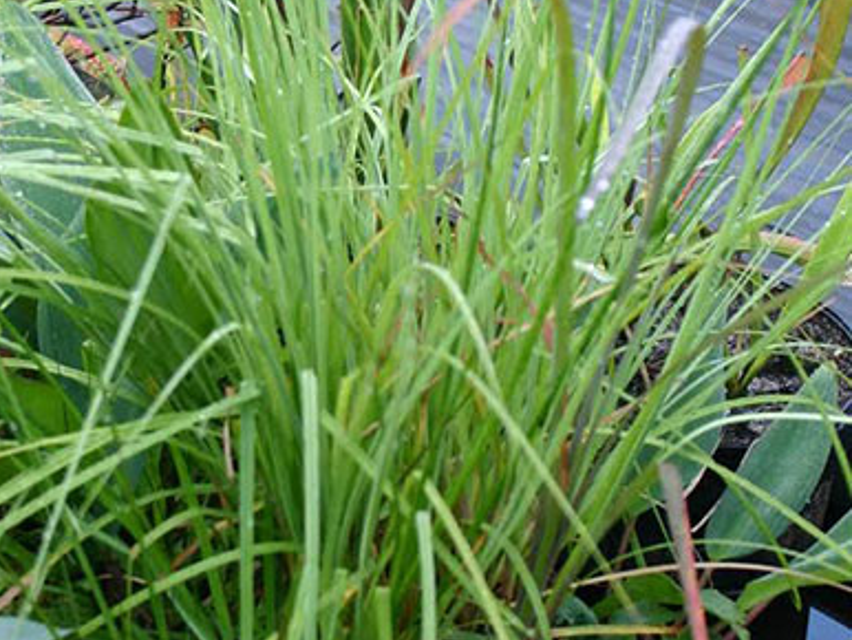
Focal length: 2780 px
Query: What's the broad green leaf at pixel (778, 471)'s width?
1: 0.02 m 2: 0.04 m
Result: 2
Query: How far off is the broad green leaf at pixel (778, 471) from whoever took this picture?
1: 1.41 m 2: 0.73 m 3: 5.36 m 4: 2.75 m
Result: 1
